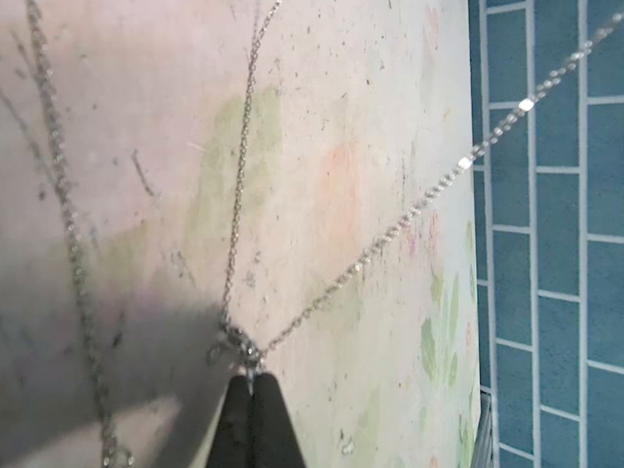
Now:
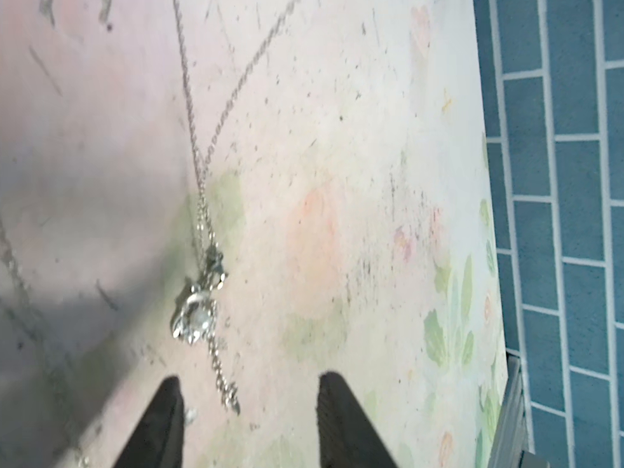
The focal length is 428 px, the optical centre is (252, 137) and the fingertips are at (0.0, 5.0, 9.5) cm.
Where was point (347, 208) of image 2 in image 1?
[367, 178]
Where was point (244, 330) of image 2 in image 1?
[272, 273]
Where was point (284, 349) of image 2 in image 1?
[306, 309]
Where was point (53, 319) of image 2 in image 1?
[82, 178]
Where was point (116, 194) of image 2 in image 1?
[163, 58]
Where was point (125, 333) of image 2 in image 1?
[157, 228]
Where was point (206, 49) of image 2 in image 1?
out of view
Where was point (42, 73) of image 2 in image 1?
out of view
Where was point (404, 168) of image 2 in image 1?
[413, 160]
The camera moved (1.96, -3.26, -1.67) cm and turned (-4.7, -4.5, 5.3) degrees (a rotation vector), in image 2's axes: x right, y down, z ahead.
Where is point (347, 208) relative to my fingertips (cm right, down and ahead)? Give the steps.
Same point in image 1: (367, 178)
Lens distortion: small
Without the rotation = (367, 178) rotated by (4.7, 4.5, -5.3) degrees = (405, 131)
Disparity in y = 131 - 208 = -77 px
Pixels from centre = 131 - 137 = -6 px
Depth = (focal length * move down - pixels from centre * move ahead) / disparity = (428 * (-3.26) - (-6) * (-1.67)) / (-77) = (-1395.28 - 10.02) / (-77) = -1405.3 / (-77) = 18.3 cm
Right of the camera = (x - centre x) * depth / focal length = (347 - 252) * 18.3 / 428 = 4.1 cm
Down from the camera = (y - centre y) * depth / focal length = (208 - 137) * 18.3 / 428 = 3.0 cm
Offset = (right, down, depth) - fingertips = (4.1, 3.0, 18.3) - (0.0, 5.0, 9.5) = (4.1, -2.0, 8.8) cm
Between the fingers? no
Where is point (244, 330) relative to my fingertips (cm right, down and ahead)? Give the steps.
Same point in image 1: (272, 273)
Lens distortion: small
Without the rotation = (272, 273) rotated by (4.7, 4.5, -5.3) degrees = (316, 232)
Disparity in y = 232 - 330 = -98 px
Pixels from centre = 232 - 137 = 95 px
Depth = (focal length * move down - pixels from centre * move ahead) / disparity = (428 * (-3.26) - 95 * (-1.67)) / (-98) = (-1395.28 - (-158.65)) / (-98) = -1236.63 / (-98) = 12.6 cm
Right of the camera ≈ -0.2 cm
Down from the camera ≈ 5.4 cm
Offset = (right, down, depth) - fingertips = (-0.2, 5.4, 12.6) - (0.0, 5.0, 9.5) = (-0.2, 0.4, 3.1) cm
Between the fingers? no
